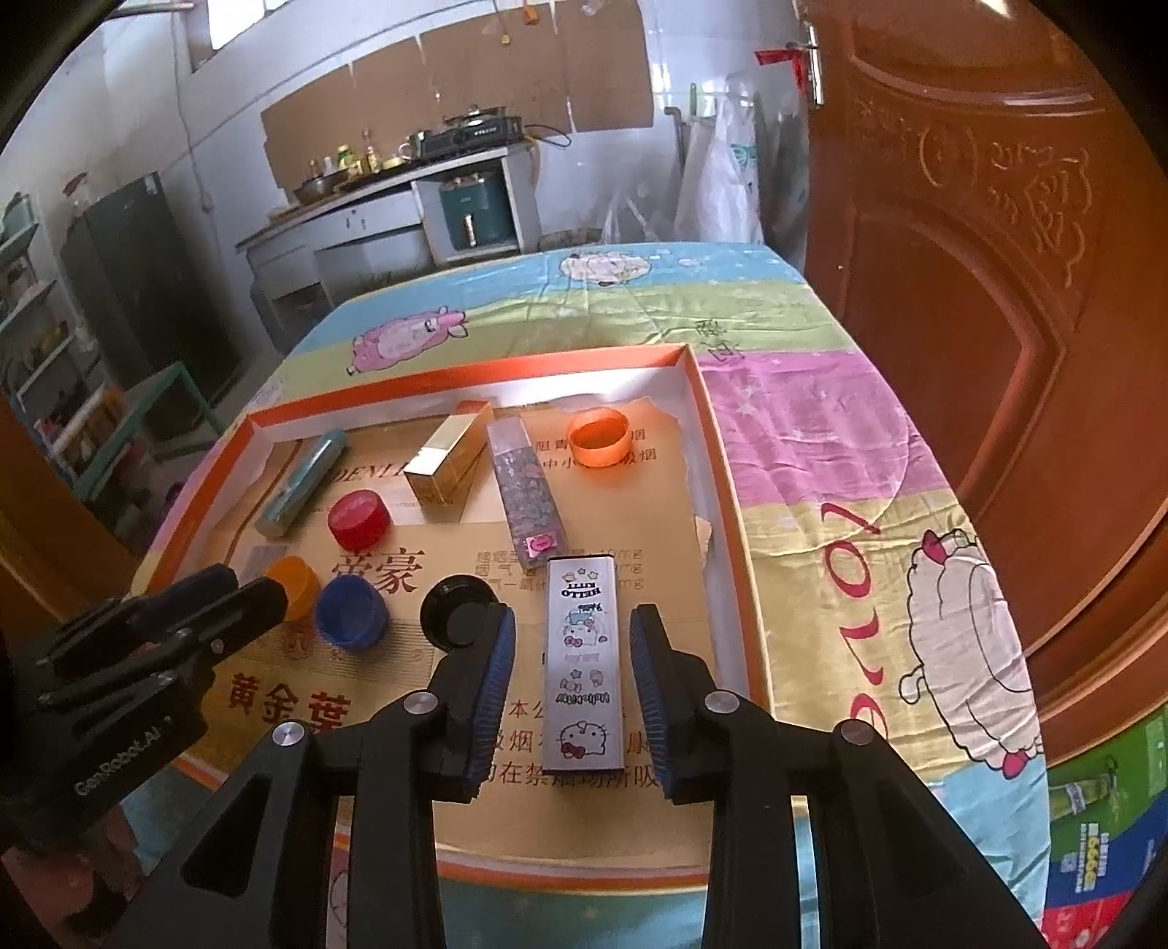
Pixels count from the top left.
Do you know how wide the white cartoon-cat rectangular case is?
2.4 cm

